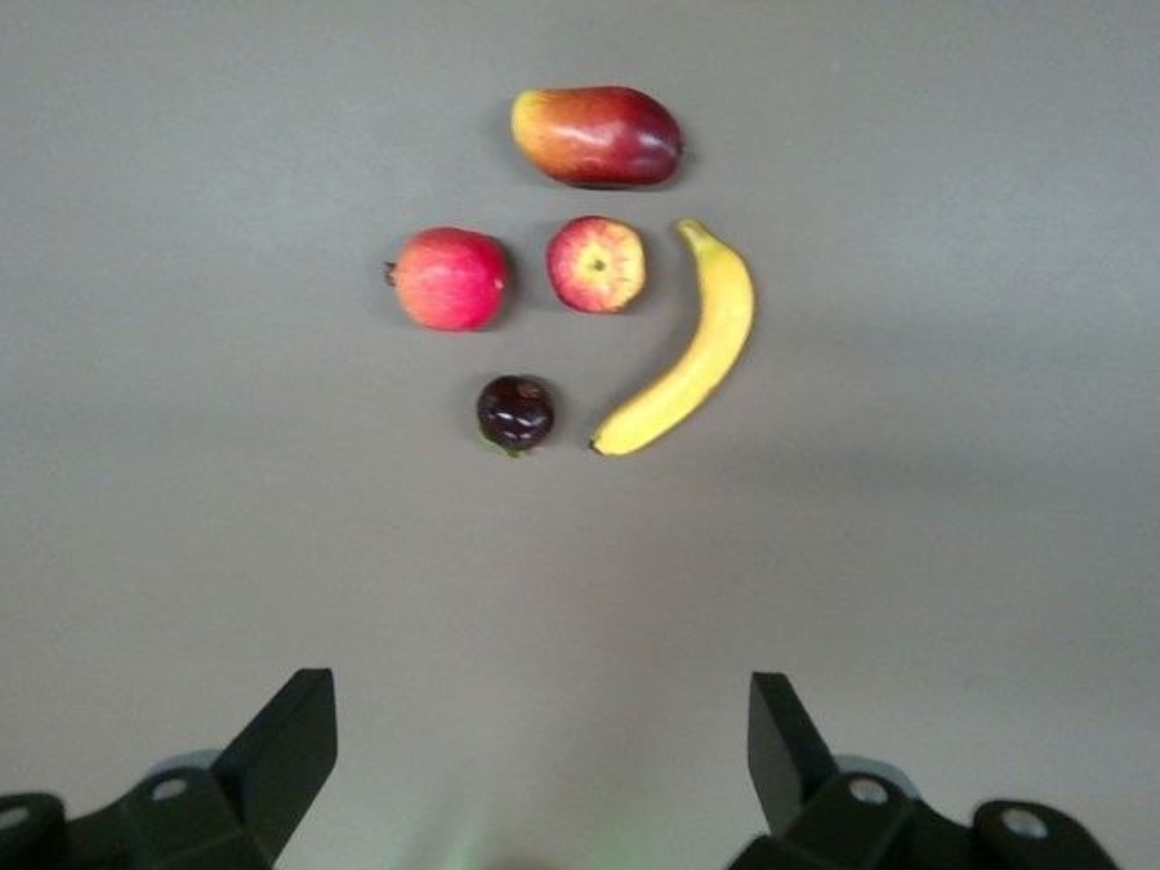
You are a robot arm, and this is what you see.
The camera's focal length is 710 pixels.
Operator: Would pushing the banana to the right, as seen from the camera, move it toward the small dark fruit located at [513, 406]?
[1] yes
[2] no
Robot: 2
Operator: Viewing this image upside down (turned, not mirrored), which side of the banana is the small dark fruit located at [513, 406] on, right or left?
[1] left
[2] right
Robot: 2
